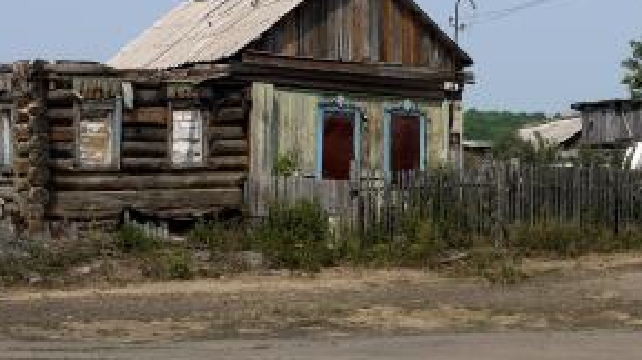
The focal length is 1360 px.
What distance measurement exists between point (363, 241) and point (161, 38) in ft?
32.1

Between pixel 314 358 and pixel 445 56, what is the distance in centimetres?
1593

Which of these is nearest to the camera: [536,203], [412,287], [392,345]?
[392,345]

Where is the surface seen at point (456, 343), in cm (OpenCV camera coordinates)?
(153, 185, 1539)

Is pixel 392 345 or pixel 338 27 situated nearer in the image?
pixel 392 345

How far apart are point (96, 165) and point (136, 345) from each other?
1001 cm

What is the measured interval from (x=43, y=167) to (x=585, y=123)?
28010 millimetres

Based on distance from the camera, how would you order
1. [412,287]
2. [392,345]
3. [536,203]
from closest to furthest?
[392,345] < [412,287] < [536,203]

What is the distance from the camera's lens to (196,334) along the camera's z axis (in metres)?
16.1

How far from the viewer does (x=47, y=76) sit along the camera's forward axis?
956 inches

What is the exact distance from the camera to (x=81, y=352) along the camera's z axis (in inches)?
559

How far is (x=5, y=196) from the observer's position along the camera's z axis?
25.3 m

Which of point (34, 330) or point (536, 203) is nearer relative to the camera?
point (34, 330)

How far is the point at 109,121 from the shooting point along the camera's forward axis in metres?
24.7

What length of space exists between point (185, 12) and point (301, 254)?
1193cm

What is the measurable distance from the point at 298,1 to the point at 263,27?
970 mm

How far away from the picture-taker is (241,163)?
26.1m

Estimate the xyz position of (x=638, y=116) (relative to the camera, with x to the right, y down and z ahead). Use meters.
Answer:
(10.43, -2.10, 44.16)

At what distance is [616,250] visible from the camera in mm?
24965

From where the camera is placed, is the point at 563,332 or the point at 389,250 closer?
the point at 563,332

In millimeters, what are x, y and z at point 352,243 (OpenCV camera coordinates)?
(529, 1070, 23133)

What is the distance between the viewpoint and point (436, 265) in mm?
22733

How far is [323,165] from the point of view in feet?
89.7
